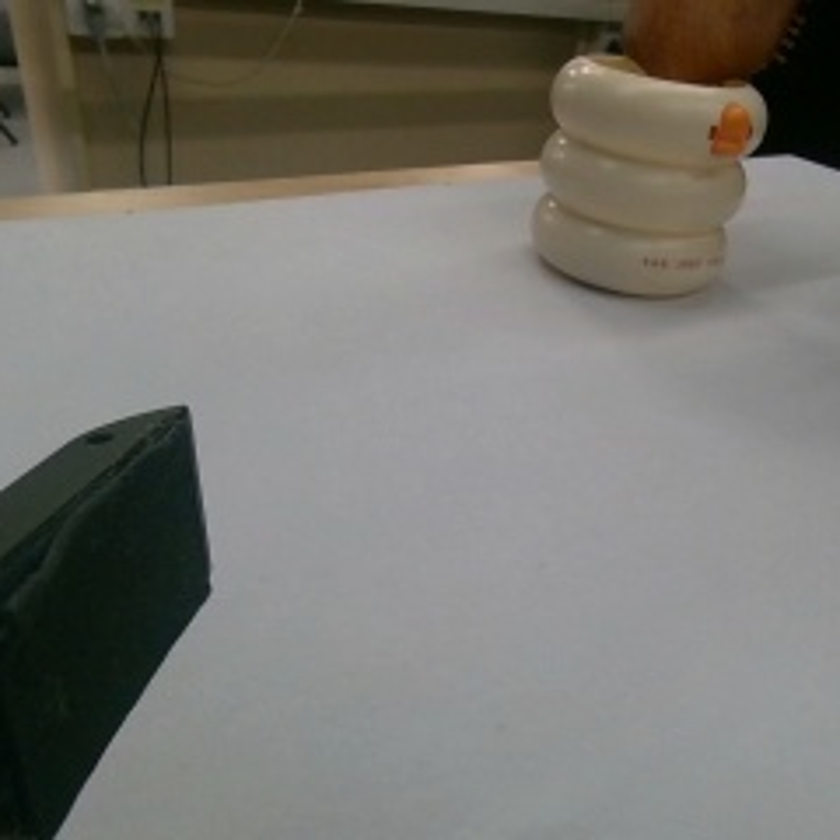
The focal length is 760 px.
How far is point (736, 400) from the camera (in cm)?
29.9
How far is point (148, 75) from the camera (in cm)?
138.1
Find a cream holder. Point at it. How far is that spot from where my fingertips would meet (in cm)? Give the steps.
Where the fingertips would meet: pixel (566, 463), depth: about 11.2 cm
Cream holder: pixel (652, 138), depth: about 33.2 cm
Forward = object depth - fingertip depth = 33.2 - 11.2 = 22.0 cm
Right of the fingertips: about 5.9 cm
Down from the fingertips: about -12.9 cm
Total distance = sqrt(forward^2 + right^2 + down^2) = sqrt(22.0^2 + 5.9^2 + (-12.9)^2) = 26.2 cm
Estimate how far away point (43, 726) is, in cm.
6.2
